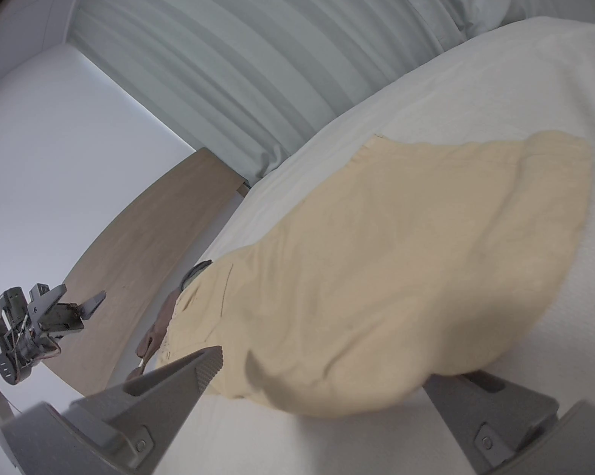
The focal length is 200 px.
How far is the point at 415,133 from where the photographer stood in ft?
0.648

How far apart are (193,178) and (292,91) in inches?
29.99

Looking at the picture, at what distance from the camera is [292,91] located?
0.890 meters

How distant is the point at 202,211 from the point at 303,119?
76.7 cm

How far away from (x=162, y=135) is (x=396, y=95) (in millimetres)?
1426

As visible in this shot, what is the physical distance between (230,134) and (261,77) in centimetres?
40.3

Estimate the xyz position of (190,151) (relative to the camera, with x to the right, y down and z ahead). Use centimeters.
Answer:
(-75.7, -61.3, 124.9)

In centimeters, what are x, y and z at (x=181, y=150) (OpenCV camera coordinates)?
(-80.4, -60.4, 120.4)

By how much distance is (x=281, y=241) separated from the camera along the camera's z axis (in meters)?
0.208

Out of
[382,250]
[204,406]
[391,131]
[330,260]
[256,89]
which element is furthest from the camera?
[256,89]

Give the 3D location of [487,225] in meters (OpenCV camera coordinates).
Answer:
(0.082, -0.007, 0.063)

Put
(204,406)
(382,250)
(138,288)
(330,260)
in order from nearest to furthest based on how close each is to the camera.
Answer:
(382,250) → (330,260) → (204,406) → (138,288)

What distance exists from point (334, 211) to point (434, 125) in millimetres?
159

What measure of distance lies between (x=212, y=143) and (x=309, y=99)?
0.680 meters

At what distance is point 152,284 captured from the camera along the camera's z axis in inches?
30.82

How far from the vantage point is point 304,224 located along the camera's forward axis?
0.198m

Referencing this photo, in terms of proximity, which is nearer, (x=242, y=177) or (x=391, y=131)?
(x=391, y=131)

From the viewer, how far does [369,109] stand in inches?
20.34

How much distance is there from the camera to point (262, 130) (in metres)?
1.113

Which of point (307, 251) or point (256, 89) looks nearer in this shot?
point (307, 251)

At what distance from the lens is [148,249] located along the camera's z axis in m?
0.830

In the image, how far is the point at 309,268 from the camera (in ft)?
0.444

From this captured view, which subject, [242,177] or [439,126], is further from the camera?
[242,177]
